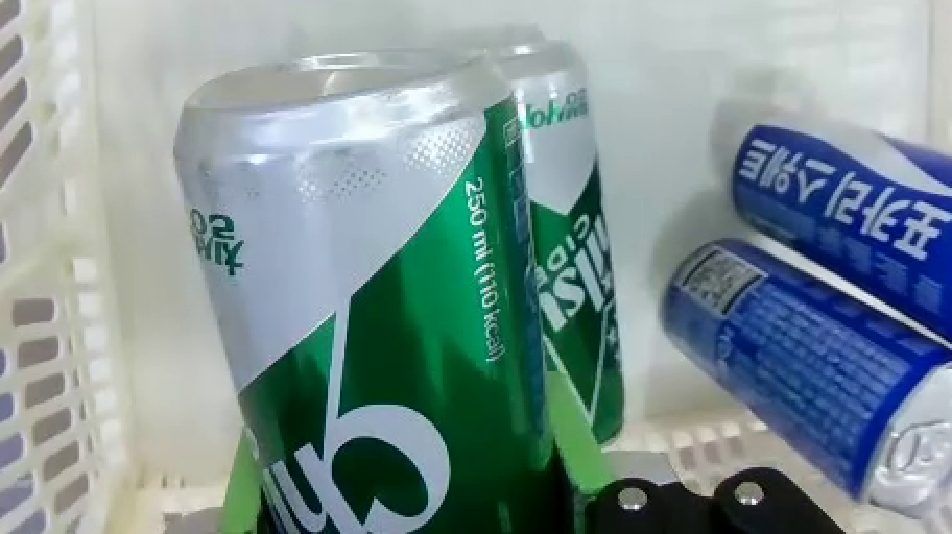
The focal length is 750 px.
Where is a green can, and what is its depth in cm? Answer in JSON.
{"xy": [393, 378], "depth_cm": 9.9}
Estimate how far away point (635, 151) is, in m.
0.271
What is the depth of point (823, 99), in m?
0.275
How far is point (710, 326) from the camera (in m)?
0.250
